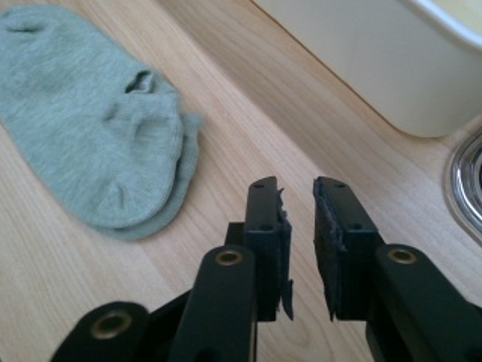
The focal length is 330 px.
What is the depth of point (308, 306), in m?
0.152
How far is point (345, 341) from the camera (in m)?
0.148
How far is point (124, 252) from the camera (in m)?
0.165
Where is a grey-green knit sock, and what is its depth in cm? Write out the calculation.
Location: (85, 103)
Endpoints: (30, 163), (134, 59)
Size in the image = sqrt((134 - 30)^2 + (163 - 59)^2) = 147 px
Real size: about 8.1 cm
Depth = focal length * real size / size in the image = 330 * 8.1 / 147 = 18.2 cm
